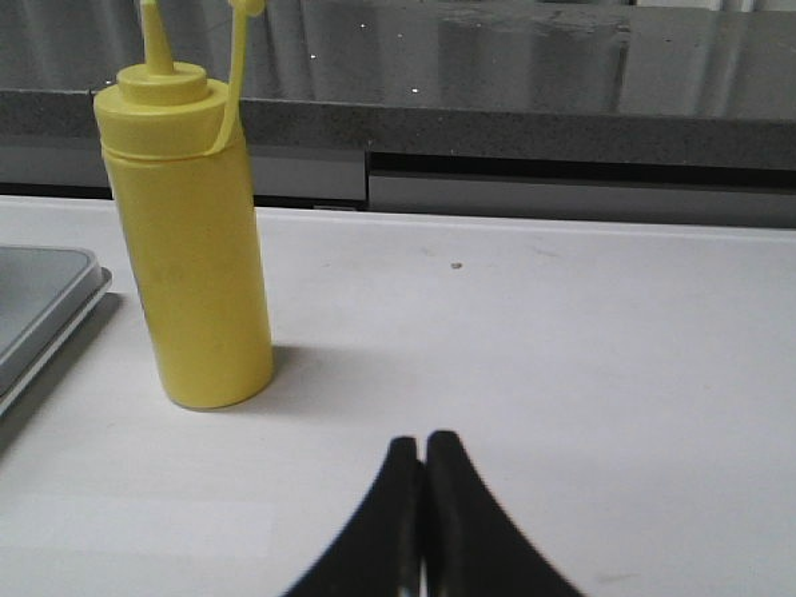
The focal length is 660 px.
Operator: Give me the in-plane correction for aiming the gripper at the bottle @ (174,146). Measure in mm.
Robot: 110 mm to the left, 36 mm up
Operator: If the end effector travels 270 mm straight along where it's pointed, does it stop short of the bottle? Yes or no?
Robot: No
